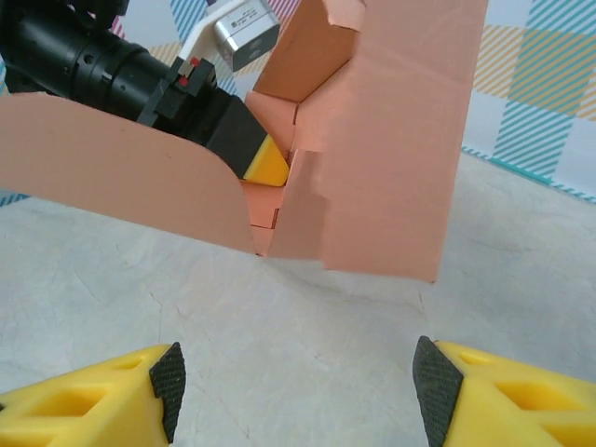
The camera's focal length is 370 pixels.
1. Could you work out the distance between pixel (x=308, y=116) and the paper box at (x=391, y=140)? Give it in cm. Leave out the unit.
16.0
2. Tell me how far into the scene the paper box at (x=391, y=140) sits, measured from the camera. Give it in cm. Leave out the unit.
9.9
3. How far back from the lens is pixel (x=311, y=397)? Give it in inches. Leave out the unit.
11.2
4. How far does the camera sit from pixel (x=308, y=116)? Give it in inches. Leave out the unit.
9.8
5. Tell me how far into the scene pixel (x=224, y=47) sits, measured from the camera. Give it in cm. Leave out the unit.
24.8
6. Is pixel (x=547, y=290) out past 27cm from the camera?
yes
